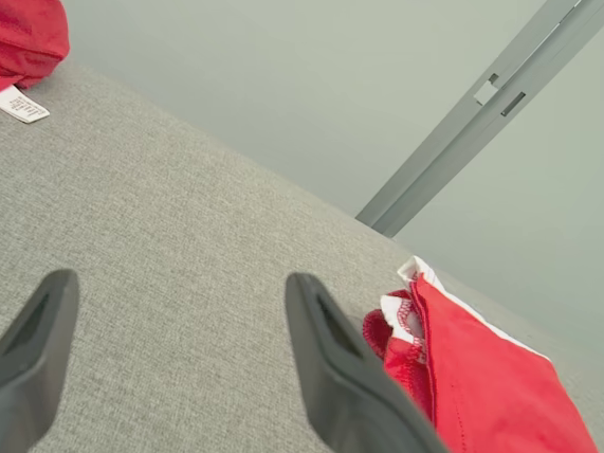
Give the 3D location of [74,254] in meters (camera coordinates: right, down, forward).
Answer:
(-0.109, 0.013, 0.234)

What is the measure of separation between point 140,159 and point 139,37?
0.417 metres

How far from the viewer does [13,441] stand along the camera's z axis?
0.062 meters

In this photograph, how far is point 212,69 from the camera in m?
0.706

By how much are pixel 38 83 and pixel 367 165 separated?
20.67 inches

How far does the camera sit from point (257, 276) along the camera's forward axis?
0.313 meters

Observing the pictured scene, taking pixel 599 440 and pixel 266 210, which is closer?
pixel 266 210

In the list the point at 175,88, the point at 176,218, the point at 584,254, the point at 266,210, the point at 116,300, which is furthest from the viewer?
the point at 584,254

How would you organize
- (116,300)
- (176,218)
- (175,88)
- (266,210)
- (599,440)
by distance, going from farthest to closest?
(175,88) > (599,440) > (266,210) > (176,218) > (116,300)

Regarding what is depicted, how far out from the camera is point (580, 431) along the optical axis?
324 millimetres

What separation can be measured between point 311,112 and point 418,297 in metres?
0.483

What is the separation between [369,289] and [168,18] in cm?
47.6

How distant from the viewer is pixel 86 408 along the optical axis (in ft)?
0.604

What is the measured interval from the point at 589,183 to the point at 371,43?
361 mm

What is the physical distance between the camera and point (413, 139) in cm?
77.0

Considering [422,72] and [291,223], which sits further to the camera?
[422,72]

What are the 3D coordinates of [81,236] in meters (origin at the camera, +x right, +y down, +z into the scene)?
(-0.110, 0.004, 0.246)

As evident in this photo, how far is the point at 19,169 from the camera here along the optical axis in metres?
0.255

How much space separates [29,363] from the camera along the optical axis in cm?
7.0

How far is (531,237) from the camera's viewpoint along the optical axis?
0.860 metres

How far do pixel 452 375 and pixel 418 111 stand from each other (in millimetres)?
538

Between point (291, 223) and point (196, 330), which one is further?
point (291, 223)

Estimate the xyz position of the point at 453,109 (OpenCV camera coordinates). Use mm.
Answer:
(188, -151, 755)
